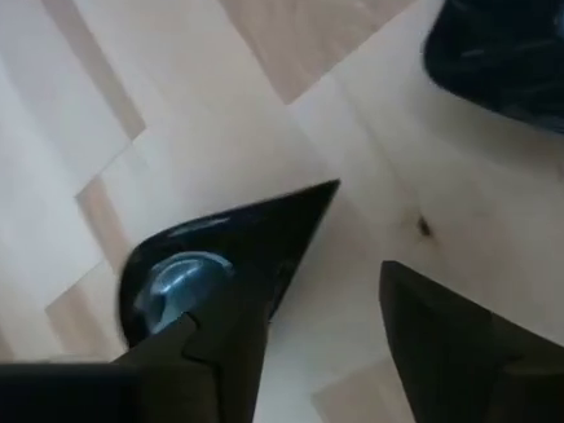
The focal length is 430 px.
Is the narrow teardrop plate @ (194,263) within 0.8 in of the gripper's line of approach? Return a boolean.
False
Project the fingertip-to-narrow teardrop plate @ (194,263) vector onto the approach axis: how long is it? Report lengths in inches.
0.6
